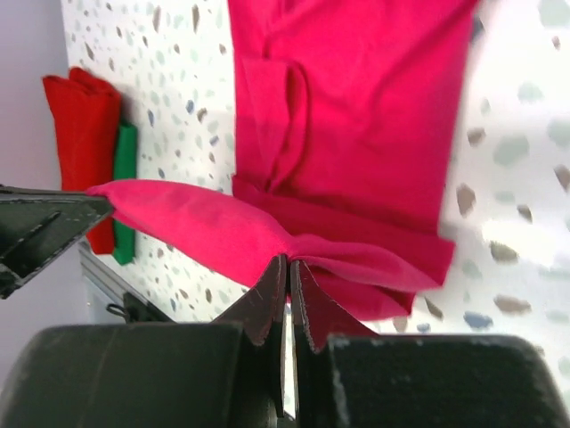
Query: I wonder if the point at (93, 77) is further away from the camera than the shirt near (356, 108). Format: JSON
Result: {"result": true}
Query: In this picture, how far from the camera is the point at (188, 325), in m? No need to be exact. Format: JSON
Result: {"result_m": 0.03}
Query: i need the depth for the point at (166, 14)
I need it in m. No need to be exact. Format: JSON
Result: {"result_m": 0.39}
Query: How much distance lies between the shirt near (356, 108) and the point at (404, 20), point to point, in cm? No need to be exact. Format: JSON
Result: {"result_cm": 6}
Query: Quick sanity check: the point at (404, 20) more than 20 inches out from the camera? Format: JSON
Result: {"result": false}
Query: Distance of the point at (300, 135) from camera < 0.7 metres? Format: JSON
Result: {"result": true}
